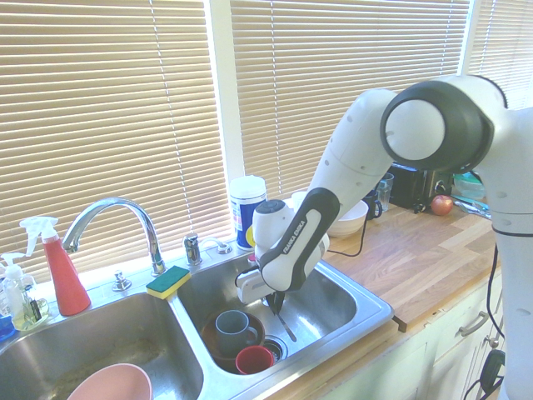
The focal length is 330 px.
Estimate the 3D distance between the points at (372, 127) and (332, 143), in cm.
7.6
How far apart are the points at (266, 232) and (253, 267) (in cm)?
12.3
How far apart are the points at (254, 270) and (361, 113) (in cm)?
46.4
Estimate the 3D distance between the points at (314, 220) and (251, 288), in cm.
32.8
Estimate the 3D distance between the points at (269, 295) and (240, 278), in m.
0.112
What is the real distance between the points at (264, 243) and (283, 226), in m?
0.063
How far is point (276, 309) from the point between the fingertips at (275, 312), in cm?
2.6
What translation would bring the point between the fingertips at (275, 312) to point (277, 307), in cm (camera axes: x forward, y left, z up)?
-2.3, -0.6, 2.1
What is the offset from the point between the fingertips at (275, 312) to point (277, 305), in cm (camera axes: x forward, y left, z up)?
-2.6, -0.6, 2.7
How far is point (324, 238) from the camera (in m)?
0.711
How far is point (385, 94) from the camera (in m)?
0.481
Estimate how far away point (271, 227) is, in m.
0.718
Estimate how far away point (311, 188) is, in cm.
56.5
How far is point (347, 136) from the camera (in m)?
0.506
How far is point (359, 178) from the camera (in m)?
0.530
